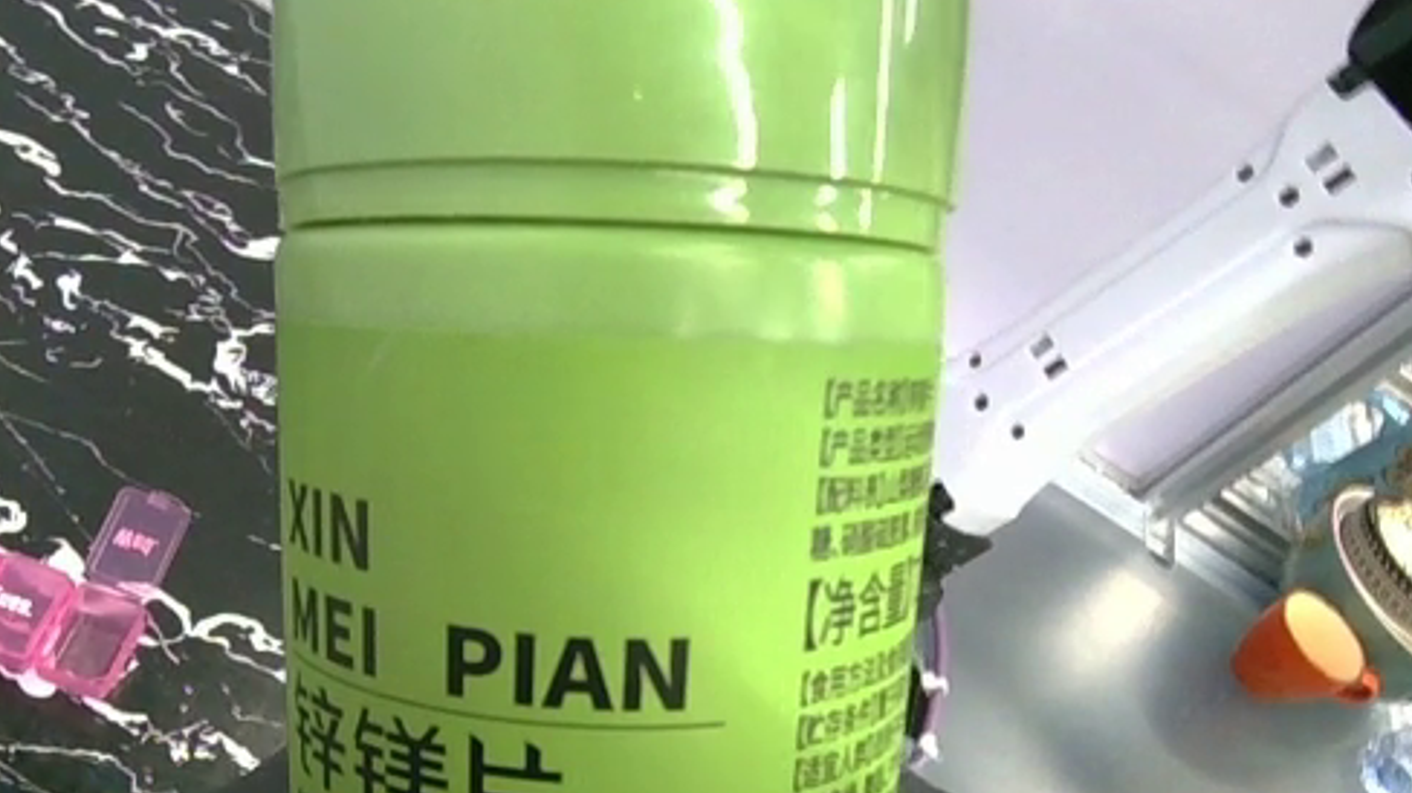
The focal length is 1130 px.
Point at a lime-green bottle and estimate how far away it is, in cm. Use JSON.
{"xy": [620, 123], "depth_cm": 6.2}
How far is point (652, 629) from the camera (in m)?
0.069
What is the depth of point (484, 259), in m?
0.064
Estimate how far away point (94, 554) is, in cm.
43.1
